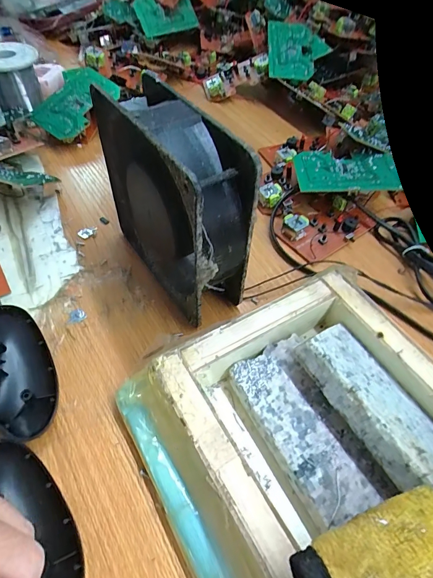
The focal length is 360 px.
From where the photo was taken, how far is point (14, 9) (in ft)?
1.945

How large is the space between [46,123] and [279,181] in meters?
0.242

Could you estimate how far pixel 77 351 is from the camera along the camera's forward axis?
0.771 feet

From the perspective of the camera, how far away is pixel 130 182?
0.238 m

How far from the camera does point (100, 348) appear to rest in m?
0.239

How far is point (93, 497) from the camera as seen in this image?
0.186 meters

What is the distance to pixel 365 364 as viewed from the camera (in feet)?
0.662

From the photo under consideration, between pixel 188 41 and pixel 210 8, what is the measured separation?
54 millimetres

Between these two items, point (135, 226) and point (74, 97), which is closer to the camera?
point (135, 226)

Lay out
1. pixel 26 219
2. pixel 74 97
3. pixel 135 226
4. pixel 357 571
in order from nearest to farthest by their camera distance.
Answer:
pixel 357 571, pixel 135 226, pixel 26 219, pixel 74 97

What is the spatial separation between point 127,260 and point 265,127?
252 mm

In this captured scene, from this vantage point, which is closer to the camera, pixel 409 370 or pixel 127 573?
pixel 127 573

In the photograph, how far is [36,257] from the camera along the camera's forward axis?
0.915 feet

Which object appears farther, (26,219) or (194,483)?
(26,219)

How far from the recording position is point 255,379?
201 millimetres

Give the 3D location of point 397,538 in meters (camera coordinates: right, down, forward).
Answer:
(0.063, 0.087, 0.124)

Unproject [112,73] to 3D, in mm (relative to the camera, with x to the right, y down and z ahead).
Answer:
(-122, -252, 419)

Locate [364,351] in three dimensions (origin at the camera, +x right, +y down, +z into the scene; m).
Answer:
(0.088, 0.037, 0.213)

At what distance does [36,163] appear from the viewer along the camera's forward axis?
1.153 ft

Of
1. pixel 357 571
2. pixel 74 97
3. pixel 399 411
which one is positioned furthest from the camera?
pixel 74 97

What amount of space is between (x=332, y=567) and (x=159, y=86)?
0.250 metres

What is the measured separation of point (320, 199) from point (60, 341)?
0.255m

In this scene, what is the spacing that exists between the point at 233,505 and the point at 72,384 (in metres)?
0.124
